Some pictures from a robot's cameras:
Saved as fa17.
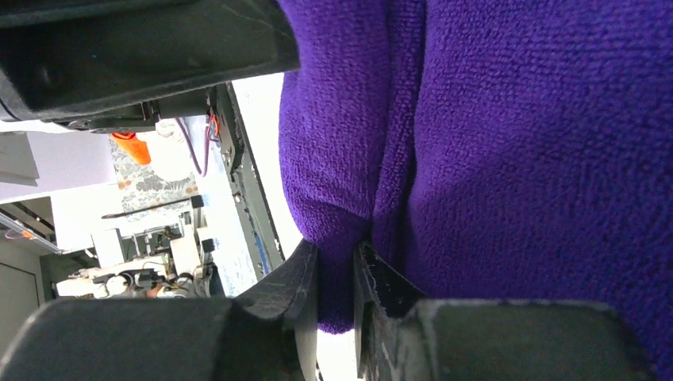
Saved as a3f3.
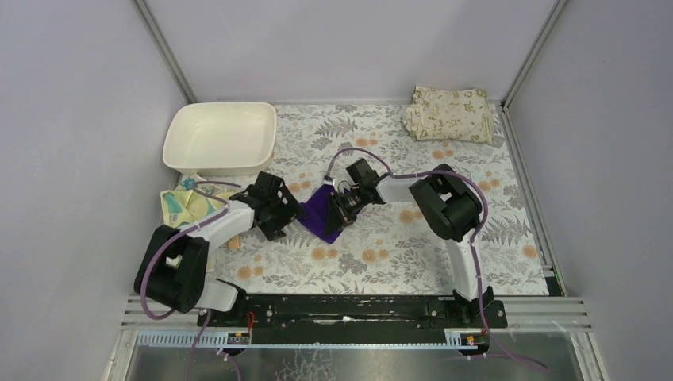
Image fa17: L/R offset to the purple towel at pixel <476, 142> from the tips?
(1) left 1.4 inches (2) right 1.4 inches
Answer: 2
